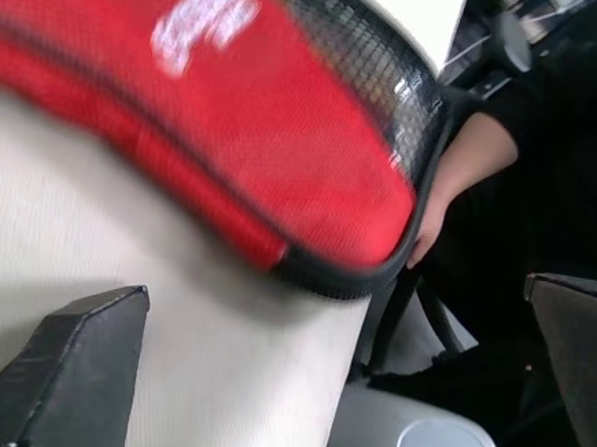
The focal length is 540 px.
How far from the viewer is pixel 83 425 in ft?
0.219

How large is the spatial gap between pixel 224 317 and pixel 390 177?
0.190ft

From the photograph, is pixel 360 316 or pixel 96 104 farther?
pixel 360 316

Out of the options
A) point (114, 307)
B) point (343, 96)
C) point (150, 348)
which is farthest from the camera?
point (343, 96)

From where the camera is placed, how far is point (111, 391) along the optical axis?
78 millimetres

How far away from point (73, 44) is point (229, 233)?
49mm

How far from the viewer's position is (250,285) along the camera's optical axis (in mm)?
129

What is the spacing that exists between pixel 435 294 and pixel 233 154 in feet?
2.524

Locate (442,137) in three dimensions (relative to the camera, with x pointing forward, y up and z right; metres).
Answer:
(0.180, 0.028, 0.047)

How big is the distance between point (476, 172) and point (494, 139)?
5.5 cm

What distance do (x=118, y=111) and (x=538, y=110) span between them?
0.756 metres

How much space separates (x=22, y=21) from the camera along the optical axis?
0.102 meters

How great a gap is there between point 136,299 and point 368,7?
128 mm

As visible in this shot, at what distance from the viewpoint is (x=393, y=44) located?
177mm

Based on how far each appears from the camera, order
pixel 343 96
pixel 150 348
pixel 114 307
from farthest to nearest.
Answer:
1. pixel 343 96
2. pixel 150 348
3. pixel 114 307

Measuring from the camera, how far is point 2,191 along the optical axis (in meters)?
0.101

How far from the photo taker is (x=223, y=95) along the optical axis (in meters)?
0.125

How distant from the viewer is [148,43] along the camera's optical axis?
0.387ft

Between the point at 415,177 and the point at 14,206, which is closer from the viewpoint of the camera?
the point at 14,206

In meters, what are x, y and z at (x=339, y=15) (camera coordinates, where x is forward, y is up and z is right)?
(0.168, 0.064, 0.013)

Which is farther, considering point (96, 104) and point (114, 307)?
point (96, 104)

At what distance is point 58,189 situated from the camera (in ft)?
0.354

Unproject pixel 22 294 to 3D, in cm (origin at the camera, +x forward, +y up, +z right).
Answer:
(9.6, -1.3, -5.0)
